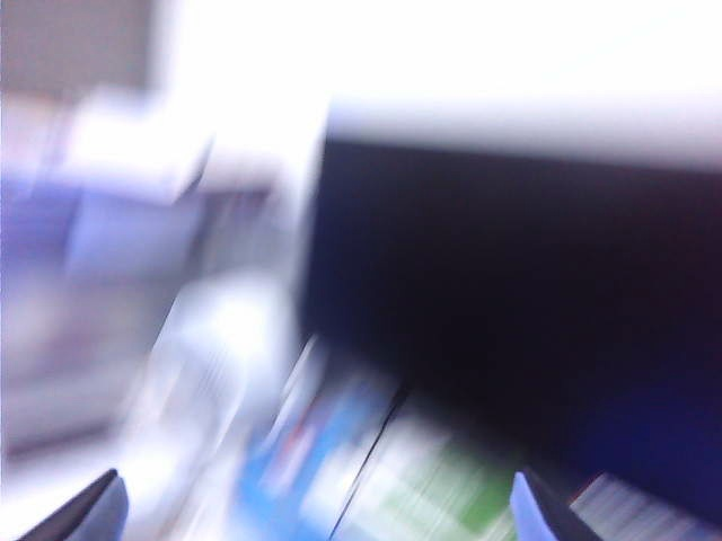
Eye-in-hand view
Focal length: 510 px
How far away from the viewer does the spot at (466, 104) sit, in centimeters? about 52.6 cm
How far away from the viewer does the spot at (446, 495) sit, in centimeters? about 60.4 cm
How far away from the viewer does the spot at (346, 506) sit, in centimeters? about 57.6 cm
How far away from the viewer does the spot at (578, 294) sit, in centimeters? about 45.6 cm
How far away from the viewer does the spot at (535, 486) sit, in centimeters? about 9.0 cm
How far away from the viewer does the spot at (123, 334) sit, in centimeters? about 84.1 cm
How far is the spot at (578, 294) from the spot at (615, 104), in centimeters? about 16.7 cm
